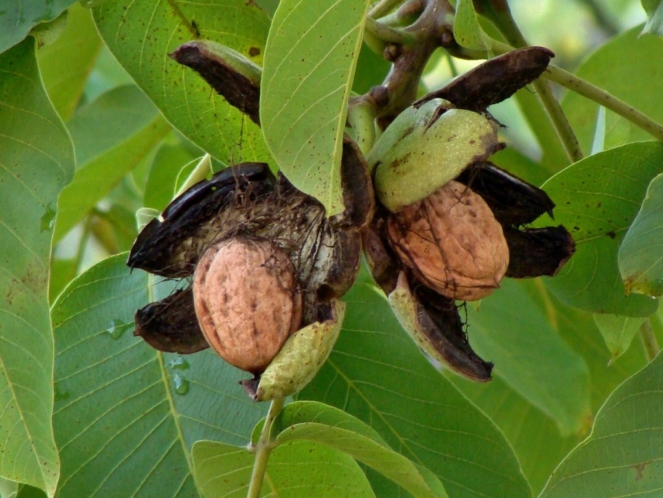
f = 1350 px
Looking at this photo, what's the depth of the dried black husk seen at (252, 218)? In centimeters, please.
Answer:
39.9
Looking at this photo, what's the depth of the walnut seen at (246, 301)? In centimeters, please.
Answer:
37.5
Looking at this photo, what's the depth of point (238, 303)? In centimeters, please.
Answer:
37.5
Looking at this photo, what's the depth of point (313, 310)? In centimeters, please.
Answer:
38.4
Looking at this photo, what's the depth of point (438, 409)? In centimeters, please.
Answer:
47.0
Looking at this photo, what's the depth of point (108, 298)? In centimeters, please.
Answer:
48.4
